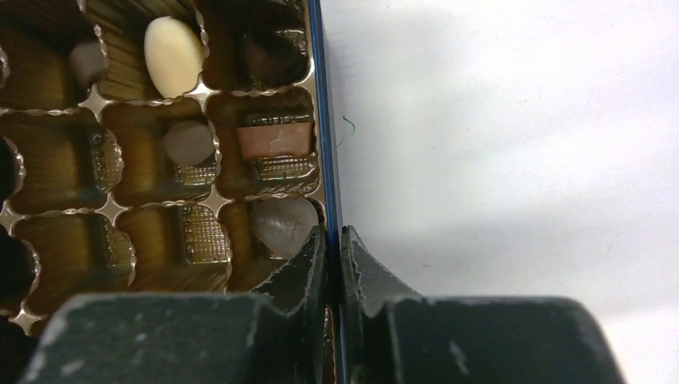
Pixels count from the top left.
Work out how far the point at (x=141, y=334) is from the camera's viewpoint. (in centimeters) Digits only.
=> 3.2
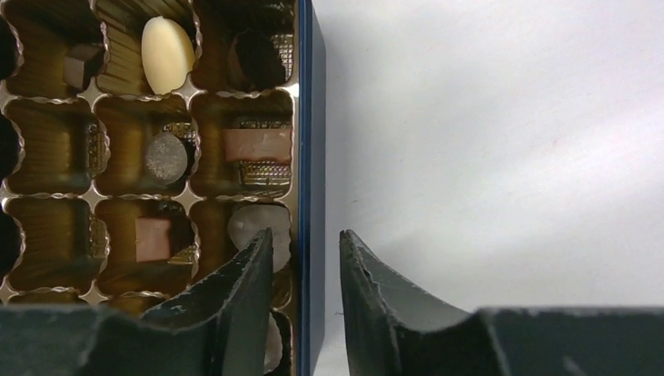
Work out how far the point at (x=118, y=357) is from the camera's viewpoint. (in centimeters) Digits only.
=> 4.0
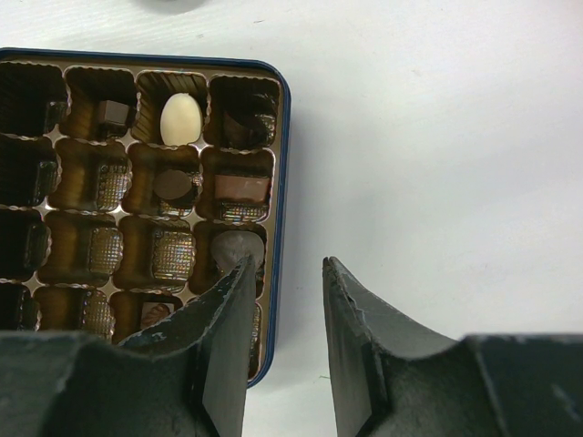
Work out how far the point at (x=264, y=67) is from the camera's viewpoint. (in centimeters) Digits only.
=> 22.3
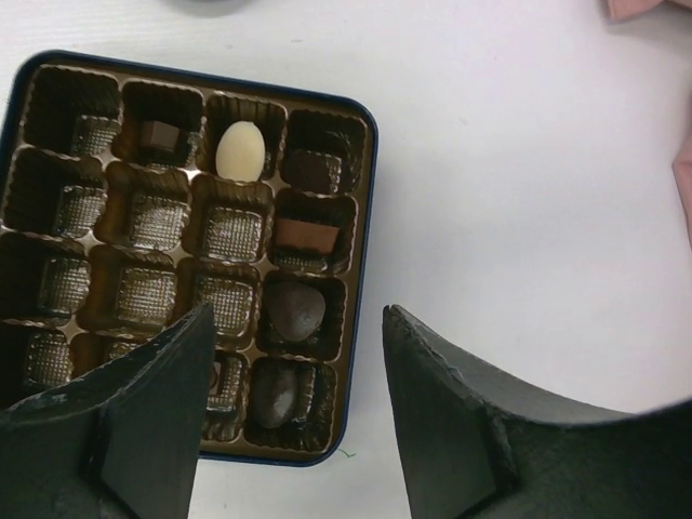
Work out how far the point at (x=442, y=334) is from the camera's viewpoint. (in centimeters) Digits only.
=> 29.3
